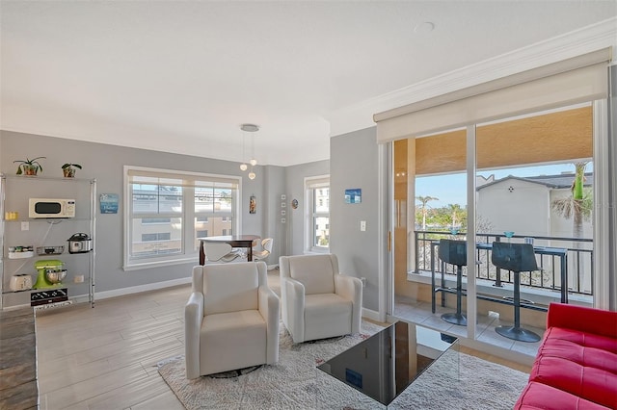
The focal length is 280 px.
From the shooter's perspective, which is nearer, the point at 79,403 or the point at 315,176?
the point at 79,403

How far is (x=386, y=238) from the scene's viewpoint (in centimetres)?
345

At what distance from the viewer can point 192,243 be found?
539 centimetres

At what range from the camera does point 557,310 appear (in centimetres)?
211

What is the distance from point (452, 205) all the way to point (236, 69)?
8.60 ft

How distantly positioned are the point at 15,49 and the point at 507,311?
5.16 metres

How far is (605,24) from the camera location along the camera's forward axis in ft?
6.64

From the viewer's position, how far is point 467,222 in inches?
112

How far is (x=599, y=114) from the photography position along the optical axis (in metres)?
2.13

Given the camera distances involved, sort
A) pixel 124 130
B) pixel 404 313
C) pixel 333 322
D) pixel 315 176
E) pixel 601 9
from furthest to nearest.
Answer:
pixel 315 176 > pixel 124 130 > pixel 404 313 > pixel 333 322 > pixel 601 9

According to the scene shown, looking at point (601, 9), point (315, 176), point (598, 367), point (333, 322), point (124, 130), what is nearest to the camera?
point (598, 367)

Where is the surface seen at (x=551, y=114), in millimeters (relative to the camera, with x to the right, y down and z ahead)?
(2207, -826, 2529)

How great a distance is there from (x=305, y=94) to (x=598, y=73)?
2507 millimetres

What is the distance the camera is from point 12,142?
12.3 feet

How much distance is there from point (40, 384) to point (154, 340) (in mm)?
902

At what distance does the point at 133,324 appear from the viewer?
3.34 meters

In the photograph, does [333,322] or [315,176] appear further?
[315,176]

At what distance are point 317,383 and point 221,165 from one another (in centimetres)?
465

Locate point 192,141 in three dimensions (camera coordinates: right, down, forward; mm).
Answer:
(-2191, -1191, 5262)

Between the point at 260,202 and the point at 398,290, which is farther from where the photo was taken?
the point at 260,202

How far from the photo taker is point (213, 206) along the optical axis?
5.73 m

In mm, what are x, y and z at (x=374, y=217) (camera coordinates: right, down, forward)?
(829, 163, 3504)

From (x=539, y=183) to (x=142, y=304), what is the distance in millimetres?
5098
